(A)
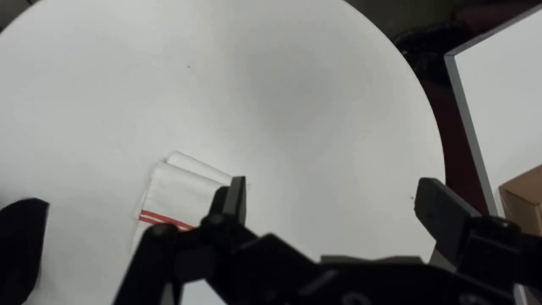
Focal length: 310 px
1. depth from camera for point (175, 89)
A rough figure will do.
roughly 49 cm
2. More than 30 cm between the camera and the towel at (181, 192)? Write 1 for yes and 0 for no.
1
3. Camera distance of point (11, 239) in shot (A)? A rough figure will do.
roughly 47 cm
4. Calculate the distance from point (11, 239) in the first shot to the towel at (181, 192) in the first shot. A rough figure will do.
roughly 25 cm
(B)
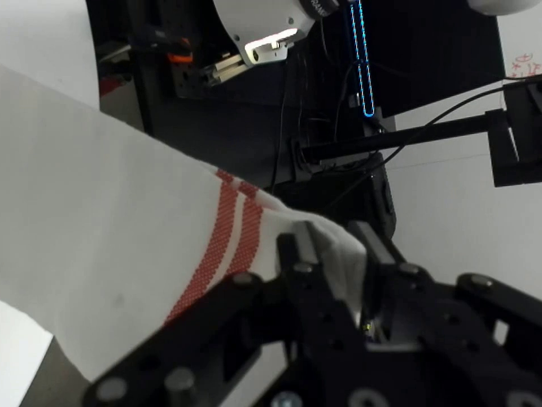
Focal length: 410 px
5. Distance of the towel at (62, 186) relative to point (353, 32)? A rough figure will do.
roughly 85 cm
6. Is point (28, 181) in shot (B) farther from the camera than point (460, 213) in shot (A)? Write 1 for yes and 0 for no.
1
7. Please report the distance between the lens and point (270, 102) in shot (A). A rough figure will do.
roughly 52 cm
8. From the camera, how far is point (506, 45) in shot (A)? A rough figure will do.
roughly 55 cm
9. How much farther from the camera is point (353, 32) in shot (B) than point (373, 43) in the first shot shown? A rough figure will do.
40 cm
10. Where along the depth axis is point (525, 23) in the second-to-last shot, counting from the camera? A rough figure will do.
roughly 55 cm
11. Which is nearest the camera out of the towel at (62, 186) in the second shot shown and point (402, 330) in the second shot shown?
point (402, 330) in the second shot shown
